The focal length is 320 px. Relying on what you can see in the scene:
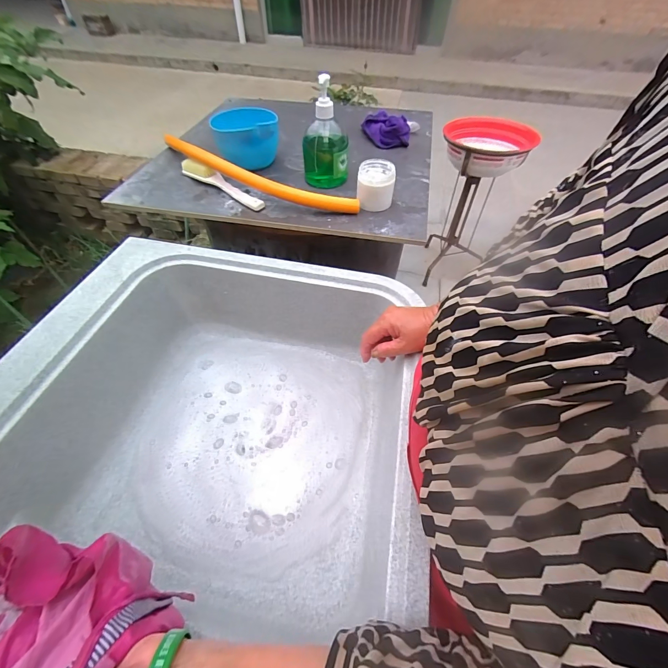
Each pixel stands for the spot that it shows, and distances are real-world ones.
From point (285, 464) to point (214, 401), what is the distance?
0.592ft

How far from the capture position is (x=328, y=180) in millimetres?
630

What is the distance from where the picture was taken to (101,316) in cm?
47.6

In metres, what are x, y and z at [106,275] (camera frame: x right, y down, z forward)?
(-0.375, -0.097, 0.520)

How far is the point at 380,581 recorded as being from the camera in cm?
38.5

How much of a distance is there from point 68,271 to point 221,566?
192.2cm

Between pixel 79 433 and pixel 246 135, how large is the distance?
1.873 feet

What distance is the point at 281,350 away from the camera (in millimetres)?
658

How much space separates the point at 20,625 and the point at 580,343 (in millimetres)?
402

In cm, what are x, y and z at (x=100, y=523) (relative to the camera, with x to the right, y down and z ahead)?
(-33.9, 27.5, 45.9)

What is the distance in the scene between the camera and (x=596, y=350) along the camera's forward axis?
0.440 feet

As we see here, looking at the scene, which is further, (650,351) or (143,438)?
(143,438)

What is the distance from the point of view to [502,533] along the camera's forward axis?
0.153 m

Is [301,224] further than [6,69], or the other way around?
[6,69]

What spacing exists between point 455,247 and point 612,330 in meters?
1.796

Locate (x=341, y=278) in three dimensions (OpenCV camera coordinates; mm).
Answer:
(13, -93, 534)

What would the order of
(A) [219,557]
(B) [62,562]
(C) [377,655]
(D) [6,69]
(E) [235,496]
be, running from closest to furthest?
(C) [377,655]
(B) [62,562]
(A) [219,557]
(E) [235,496]
(D) [6,69]

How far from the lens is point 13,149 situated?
1.640 metres

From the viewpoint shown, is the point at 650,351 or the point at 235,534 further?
the point at 235,534

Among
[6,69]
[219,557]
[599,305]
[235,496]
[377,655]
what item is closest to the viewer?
[599,305]

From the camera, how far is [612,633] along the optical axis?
0.113 metres

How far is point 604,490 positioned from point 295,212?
55.0cm

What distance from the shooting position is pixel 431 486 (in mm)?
209
